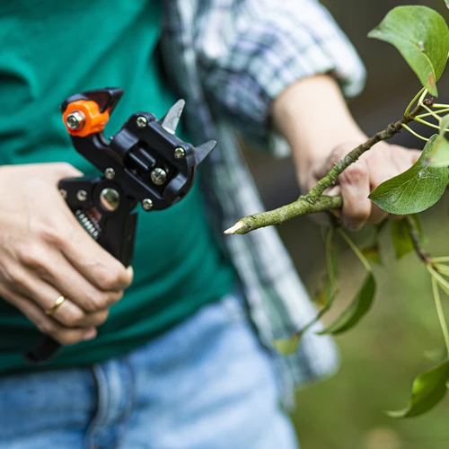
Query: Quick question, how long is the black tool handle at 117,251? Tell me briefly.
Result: About 130 mm.
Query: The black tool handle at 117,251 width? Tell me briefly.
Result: 26 mm or so.
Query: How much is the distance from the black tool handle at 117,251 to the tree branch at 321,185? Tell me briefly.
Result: roughly 166 mm
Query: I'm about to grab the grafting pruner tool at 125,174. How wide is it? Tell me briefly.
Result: I'd say 85 mm.
